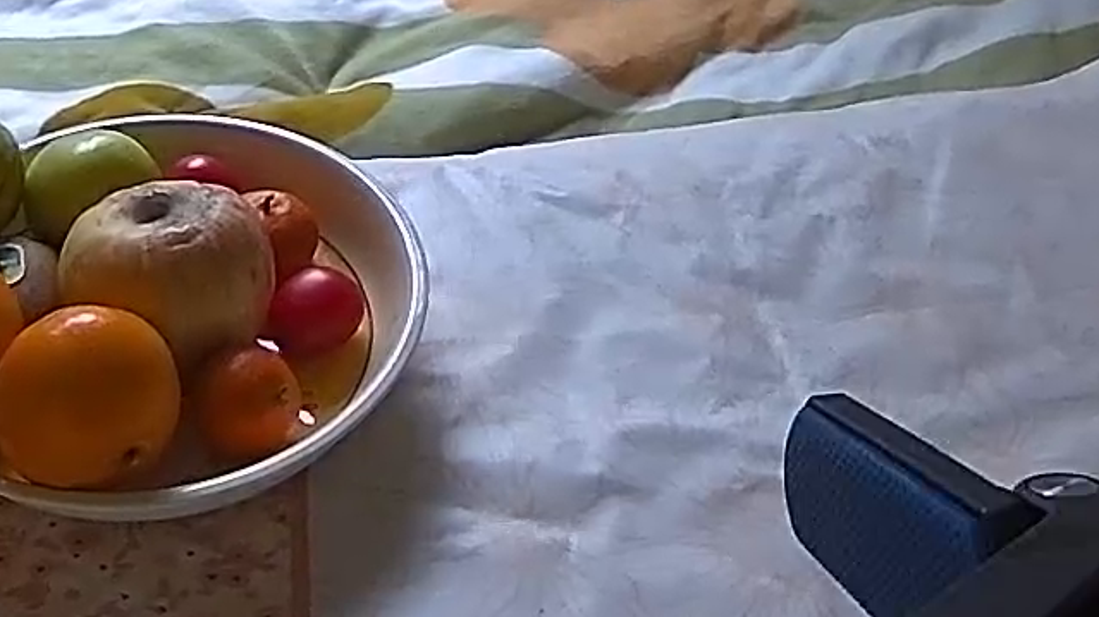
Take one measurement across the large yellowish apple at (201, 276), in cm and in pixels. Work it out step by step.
Real size: about 6.9 cm
Opposite edges: (86, 211), (264, 312)
Size in pixels = sqrt((264 - 86)^2 + (312 - 211)^2) = 205 px
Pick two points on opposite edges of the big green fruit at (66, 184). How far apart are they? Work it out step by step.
Real size: about 4.9 cm
Opposite edges: (26, 214), (132, 138)
Size in pixels = sqrt((132 - 26)^2 + (214 - 138)^2) = 130 px
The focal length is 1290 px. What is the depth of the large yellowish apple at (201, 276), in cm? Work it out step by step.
Distance = focal length * real size / size in pixels = 1290 * 6.9 / 205 = 43.4 cm
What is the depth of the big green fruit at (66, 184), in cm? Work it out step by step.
Distance = focal length * real size / size in pixels = 1290 * 4.9 / 130 = 48.6 cm
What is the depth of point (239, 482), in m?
0.372
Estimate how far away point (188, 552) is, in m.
0.388
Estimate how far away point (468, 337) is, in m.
0.468
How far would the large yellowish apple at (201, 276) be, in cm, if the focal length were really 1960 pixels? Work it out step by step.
Distance = focal length * real size / size in pixels = 1960 * 6.9 / 205 = 66.0 cm
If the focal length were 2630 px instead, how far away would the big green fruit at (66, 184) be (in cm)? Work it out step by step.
Distance = focal length * real size / size in pixels = 2630 * 4.9 / 130 = 99.1 cm
